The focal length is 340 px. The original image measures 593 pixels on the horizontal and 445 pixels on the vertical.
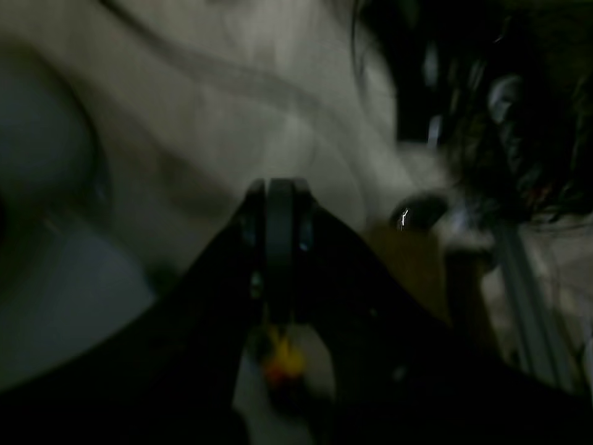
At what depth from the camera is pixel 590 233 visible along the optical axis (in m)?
0.782

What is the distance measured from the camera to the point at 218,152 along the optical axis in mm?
976

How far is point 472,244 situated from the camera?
942 millimetres

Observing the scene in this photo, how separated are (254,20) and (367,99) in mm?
301

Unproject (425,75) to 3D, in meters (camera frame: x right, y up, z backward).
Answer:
(0.271, 0.310, -0.702)

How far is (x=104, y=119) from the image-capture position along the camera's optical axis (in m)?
0.997

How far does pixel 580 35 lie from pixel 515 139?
0.196 m

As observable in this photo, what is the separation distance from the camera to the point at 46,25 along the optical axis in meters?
0.868

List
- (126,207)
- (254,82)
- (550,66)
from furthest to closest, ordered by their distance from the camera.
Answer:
(126,207), (254,82), (550,66)

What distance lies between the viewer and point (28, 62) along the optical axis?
85.3cm

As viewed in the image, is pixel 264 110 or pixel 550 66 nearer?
pixel 550 66

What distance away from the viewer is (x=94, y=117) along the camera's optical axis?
3.285ft

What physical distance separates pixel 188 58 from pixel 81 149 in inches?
15.40

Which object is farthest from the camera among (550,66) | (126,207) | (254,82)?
(126,207)

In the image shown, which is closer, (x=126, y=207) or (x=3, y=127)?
(x=3, y=127)

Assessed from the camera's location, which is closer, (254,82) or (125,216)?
(254,82)

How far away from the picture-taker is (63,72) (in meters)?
0.924

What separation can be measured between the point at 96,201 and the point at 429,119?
3.447 ft

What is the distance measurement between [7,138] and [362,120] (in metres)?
0.820

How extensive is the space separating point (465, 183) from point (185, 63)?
0.753 m

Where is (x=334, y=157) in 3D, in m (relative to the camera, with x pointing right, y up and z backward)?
(0.101, 0.170, -0.890)

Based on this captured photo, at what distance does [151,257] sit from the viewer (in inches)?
48.02

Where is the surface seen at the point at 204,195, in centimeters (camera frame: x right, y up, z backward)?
(-29.2, 8.5, -108.6)
